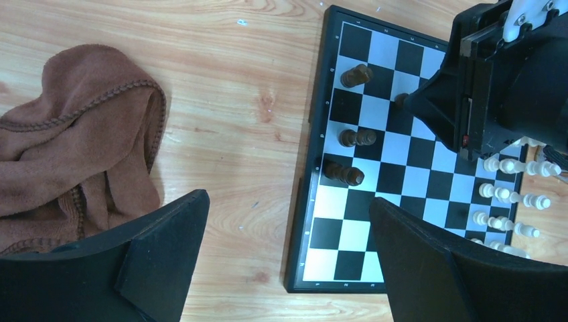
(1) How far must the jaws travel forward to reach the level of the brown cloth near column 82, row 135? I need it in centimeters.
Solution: Approximately 5.8 cm.
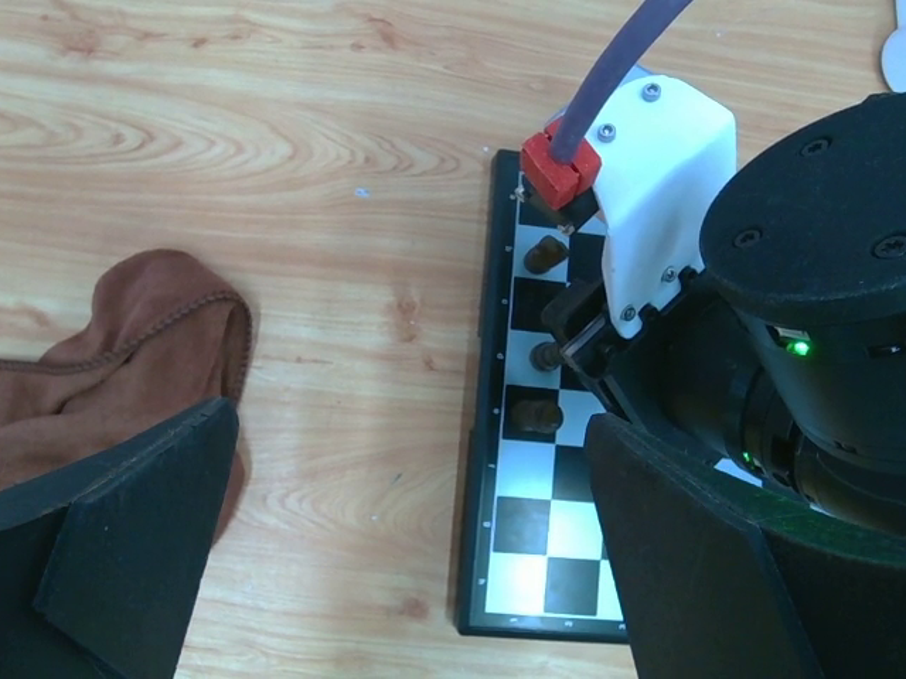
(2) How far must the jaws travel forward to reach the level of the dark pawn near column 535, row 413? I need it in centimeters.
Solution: Approximately 10.6 cm.
